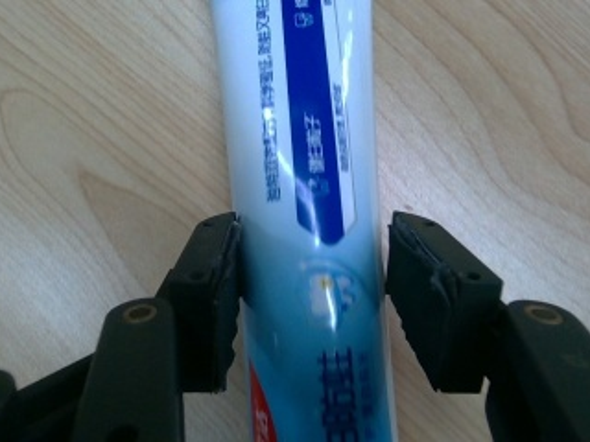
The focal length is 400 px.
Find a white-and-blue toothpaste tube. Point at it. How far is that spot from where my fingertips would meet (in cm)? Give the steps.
Where the fingertips would meet: pixel (311, 244), depth ~ 11.2 cm
White-and-blue toothpaste tube: pixel (295, 43), depth ~ 8.9 cm
Ahead = object depth - fingertip depth = 8.9 - 11.2 = -2.3 cm
Right of the fingertips ~ -0.5 cm
Down from the fingertips ~ -4.6 cm
Distance = sqrt(ahead**2 + right**2 + down**2) = sqrt((-2.3)**2 + (-0.5)**2 + (-4.6)**2) = 5.2 cm
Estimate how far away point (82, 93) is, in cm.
13.8
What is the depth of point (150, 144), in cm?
13.5
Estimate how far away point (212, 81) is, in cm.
13.5
